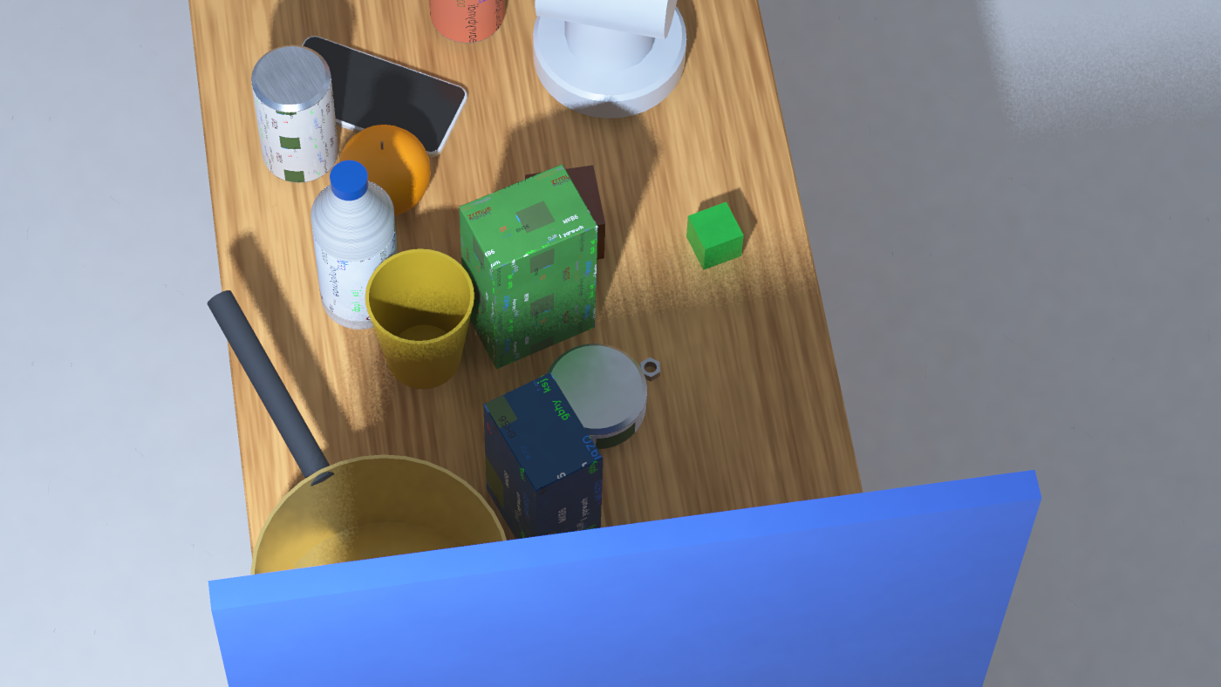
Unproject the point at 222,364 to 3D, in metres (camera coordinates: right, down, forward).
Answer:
(-0.404, 0.022, 3.370)

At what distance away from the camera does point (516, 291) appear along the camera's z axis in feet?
8.511

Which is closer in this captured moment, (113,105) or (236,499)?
(236,499)

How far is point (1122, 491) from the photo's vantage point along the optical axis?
3320mm

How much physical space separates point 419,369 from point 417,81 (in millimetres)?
306

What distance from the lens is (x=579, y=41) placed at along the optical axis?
2.772 metres

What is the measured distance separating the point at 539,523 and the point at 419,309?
0.257 metres

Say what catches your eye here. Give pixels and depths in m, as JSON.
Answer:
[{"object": "can", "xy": [295, 113], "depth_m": 2.675}, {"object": "cube", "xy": [714, 235], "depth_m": 2.718}]

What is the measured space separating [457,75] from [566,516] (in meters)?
0.481

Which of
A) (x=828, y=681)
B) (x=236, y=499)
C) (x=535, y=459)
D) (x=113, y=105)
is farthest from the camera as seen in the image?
(x=113, y=105)

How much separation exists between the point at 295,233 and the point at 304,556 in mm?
305

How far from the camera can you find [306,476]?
2.524 meters

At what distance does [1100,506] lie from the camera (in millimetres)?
3311

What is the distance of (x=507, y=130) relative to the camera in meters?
2.805

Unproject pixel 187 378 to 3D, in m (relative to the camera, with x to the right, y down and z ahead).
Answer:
(-0.440, 0.037, 3.362)

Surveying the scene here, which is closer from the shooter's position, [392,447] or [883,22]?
[392,447]

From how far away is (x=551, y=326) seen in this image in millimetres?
2675

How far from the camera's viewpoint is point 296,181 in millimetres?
2770
